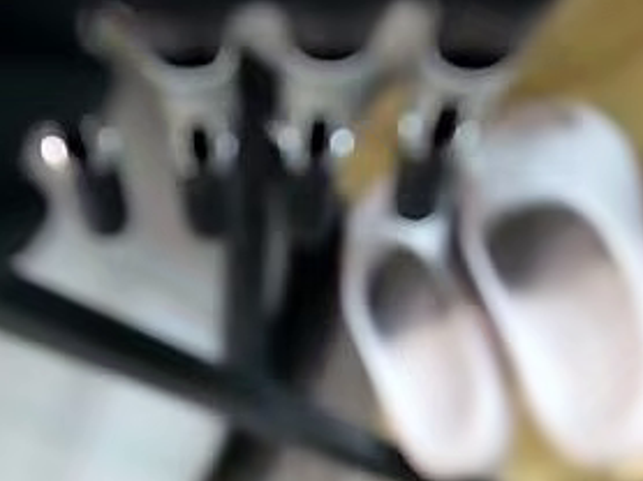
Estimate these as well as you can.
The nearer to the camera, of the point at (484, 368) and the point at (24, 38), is the point at (24, 38).
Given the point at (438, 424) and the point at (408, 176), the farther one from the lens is the point at (438, 424).
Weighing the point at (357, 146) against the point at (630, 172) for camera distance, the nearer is the point at (630, 172).
